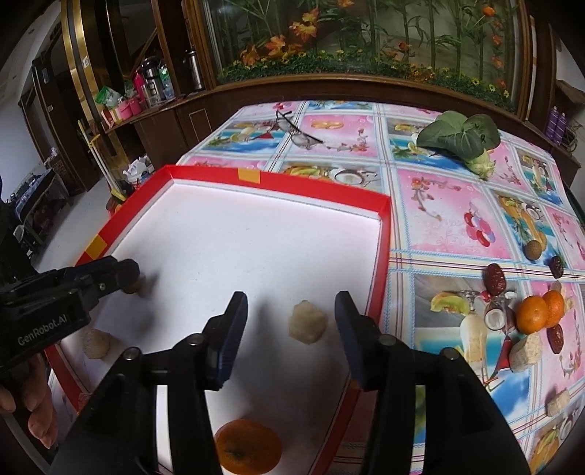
Need to know how much deeper point <168, 73> is than the patterned tablecloth near <439, 205>. Report lengths in inches. A rough figure will do.
29 in

Need to know how much deeper the leafy green vegetable near <461, 139> is than point <332, 271>. Report lengths in inches. A rough figure will do.
2 in

Need to know how much deeper point <157, 246> is than point <355, 416>. Report lengths in inches. A rough figure will do.
3 in

Depth to point <261, 262>, please. Report lengths in inches. A rough figure will do.
6 in

How long would a straight line from point <261, 262> to the leafy green vegetable near <461, 139> be in inches? A rough figure will do.
11 in

Let me know the depth of point <161, 107>. Report lengths in inches. A rough figure will do.
38 in

Compute the norm of the vector from the patterned tablecloth near <439, 205> to point <157, 246>. Report lengths in inches. A rough figure will do.
11 in

Not the pixel distance, the real one: how far is point <355, 416> from point <161, 107> in inches? A rough figure will do.
57 in

